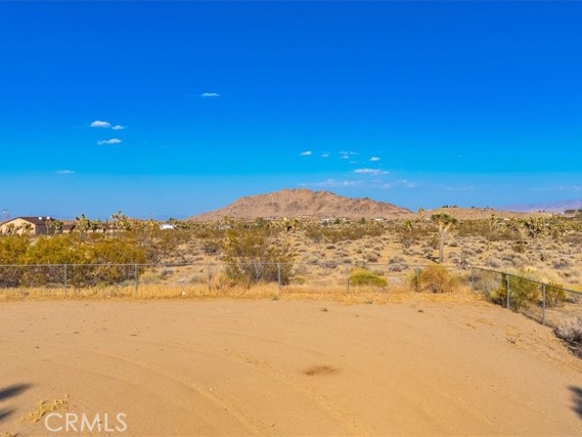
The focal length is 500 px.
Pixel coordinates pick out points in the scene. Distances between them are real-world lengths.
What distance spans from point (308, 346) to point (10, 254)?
60.0 feet

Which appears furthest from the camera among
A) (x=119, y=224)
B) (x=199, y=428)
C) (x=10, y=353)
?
(x=119, y=224)

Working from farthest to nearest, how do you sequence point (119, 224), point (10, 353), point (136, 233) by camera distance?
point (119, 224) → point (136, 233) → point (10, 353)

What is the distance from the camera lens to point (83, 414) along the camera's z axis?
8925 mm

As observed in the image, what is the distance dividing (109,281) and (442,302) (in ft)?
52.2

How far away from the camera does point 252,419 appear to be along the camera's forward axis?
28.5 ft

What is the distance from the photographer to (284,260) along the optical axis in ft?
86.1

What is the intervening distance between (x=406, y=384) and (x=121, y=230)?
3792 centimetres

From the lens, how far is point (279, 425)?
8461mm

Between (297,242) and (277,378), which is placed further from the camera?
(297,242)

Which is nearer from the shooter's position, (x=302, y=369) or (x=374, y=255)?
(x=302, y=369)

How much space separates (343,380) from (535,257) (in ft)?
114

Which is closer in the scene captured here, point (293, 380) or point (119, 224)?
point (293, 380)

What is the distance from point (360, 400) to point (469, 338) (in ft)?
20.9

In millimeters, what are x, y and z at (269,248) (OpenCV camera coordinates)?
(-1136, 1584, 26588)

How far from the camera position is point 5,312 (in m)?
19.0

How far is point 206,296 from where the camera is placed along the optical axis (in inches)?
872

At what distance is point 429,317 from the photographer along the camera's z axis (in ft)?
57.2

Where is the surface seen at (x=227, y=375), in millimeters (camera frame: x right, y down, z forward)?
(-1381, 3418, 10940)

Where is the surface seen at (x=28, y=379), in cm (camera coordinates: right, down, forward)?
(-561, 343, 1083)

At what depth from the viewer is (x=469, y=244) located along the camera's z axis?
179 feet

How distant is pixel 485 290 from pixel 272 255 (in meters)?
10.5

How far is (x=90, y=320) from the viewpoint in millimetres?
17148
